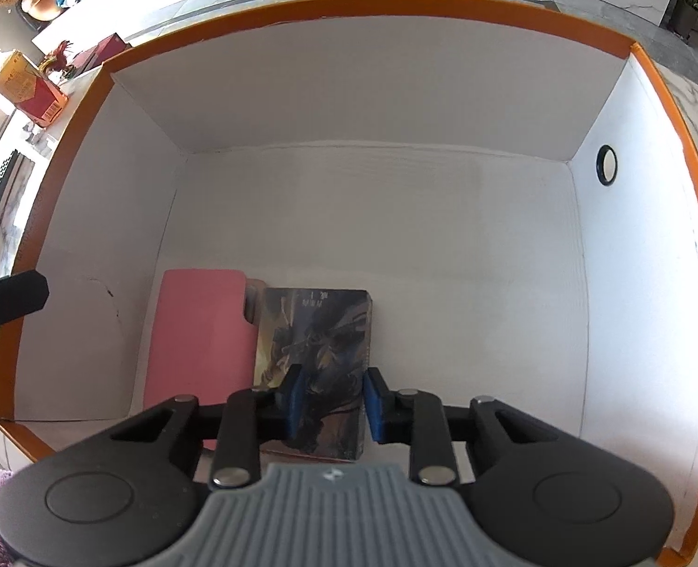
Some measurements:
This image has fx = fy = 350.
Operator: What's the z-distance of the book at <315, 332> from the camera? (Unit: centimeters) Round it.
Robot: 15 centimeters.
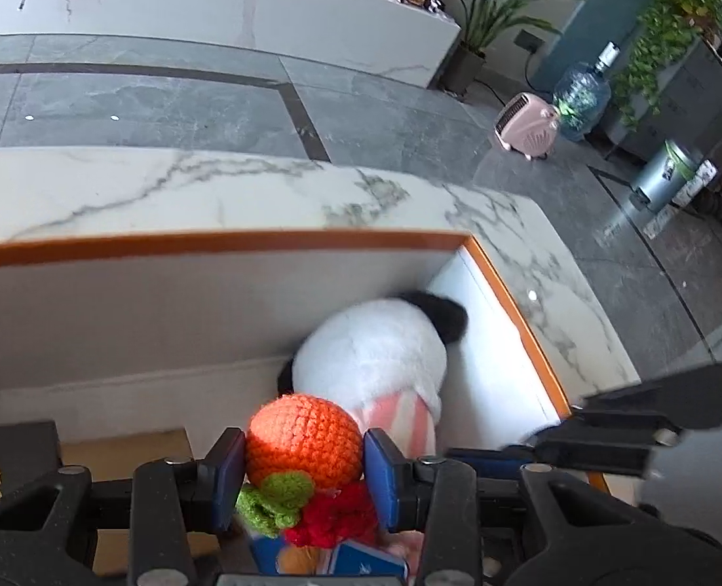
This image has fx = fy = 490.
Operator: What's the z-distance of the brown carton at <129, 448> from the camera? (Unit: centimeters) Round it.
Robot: 18 centimeters.
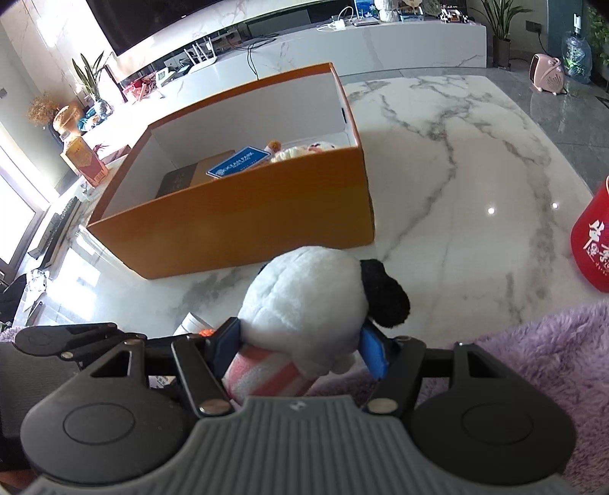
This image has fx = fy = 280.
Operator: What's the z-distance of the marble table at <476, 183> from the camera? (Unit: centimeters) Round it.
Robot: 28 centimeters.
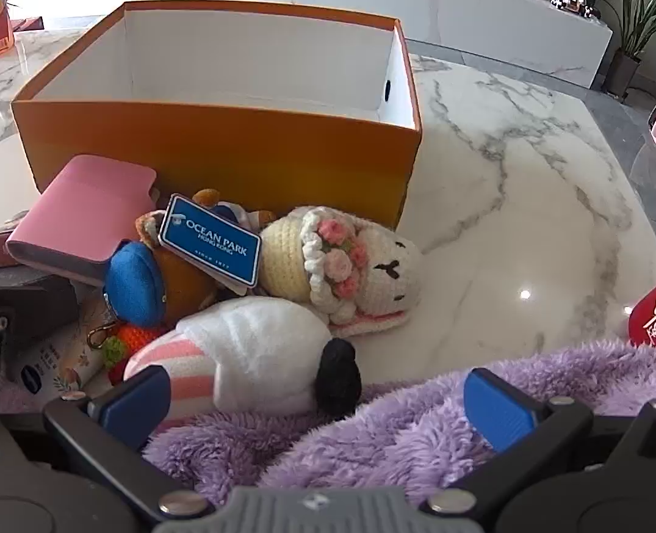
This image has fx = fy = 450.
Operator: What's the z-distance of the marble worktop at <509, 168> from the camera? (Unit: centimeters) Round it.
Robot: 47 centimeters.
